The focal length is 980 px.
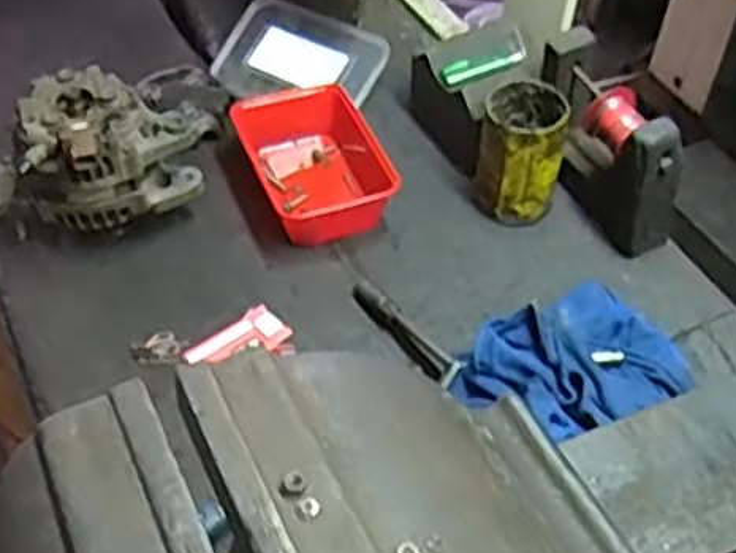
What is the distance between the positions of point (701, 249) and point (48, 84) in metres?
0.732

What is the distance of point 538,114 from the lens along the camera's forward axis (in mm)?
904

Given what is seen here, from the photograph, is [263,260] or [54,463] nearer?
[54,463]

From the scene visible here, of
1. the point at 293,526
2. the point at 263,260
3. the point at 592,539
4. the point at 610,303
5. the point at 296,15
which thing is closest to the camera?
the point at 293,526

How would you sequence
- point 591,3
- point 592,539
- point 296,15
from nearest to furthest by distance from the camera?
point 592,539 < point 296,15 < point 591,3

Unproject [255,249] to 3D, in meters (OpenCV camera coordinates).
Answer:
(-0.104, -0.025, 0.909)

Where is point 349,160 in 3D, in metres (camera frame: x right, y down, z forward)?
(-0.019, -0.116, 0.991)

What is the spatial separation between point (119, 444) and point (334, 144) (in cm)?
61.1

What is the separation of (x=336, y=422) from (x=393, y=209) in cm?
48.9

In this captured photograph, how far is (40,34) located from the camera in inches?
44.65

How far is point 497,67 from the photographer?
0.955 m

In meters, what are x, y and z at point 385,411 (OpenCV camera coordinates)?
(0.008, 0.064, 0.471)

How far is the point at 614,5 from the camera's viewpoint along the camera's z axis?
2.629 meters

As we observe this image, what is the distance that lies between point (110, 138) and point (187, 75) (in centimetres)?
24.7

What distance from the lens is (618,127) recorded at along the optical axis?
851 millimetres

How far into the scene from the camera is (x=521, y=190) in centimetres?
90.1

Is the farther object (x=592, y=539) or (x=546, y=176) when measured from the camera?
(x=546, y=176)

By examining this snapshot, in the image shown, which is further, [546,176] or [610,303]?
[546,176]

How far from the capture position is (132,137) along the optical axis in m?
0.833

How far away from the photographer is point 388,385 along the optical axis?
0.489m

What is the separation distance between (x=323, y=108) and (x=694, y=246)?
46.4 cm

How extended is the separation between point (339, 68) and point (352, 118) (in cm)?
8.5

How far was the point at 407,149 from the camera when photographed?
100.3 cm
